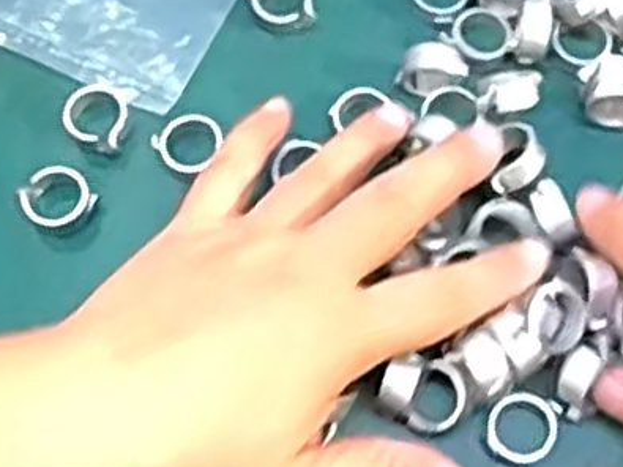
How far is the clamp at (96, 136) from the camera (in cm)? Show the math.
Edge pixels: (99, 83), (99, 152)
True size ≈ 2.3 cm
Size in the image = 152 - 83 = 69 px
Focal length ≈ 1090 px
Distance = focal length * true size / size in the image = 1090 * 2.3 / 69 = 36.3 cm
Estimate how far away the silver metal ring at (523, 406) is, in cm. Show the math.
Edge pixels: (484, 431), (559, 431)
True size ≈ 2.3 cm
Size in the image = 559 - 484 = 75 px
Distance = focal length * true size / size in the image = 1090 * 2.3 / 75 = 33.4 cm
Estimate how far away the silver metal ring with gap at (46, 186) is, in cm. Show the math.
Edge pixels: (26, 218), (85, 177)
True size ≈ 2.4 cm
Size in the image = sqrt((85 - 26)^2 + (218 - 177)^2) = 72 px
Distance = focal length * true size / size in the image = 1090 * 2.4 / 72 = 36.3 cm
